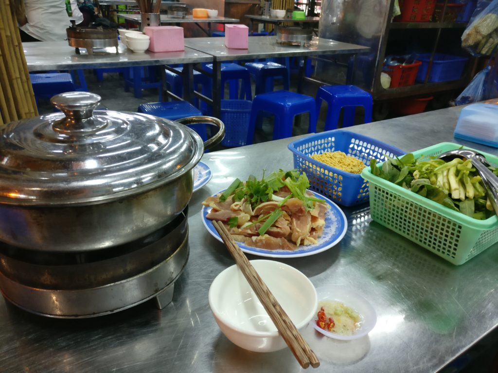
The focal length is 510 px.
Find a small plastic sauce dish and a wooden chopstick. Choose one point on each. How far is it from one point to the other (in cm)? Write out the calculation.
Small plastic sauce dish: pixel (348, 302), depth ≈ 62.9 cm
Wooden chopstick: pixel (269, 302), depth ≈ 54.0 cm
Offset across the image ≈ 10.3 cm
Depth offset = 62.9 - 54.0 = 8.9 cm
Total distance = √(offset across the image² + depth offset²) = √(10.3² + 8.9²) = 13.6 cm
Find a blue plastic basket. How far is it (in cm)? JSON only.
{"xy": [335, 177], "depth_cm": 81.8}
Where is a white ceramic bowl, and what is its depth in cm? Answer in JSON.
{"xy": [251, 310], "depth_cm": 60.0}
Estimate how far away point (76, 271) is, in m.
0.54
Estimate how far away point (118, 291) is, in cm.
55.4
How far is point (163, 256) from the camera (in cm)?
58.7
